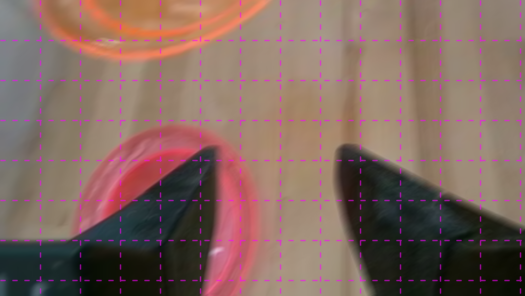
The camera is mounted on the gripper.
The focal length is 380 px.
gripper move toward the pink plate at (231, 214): 1.9 cm left, 11.6 cm down, 13.6 cm forward
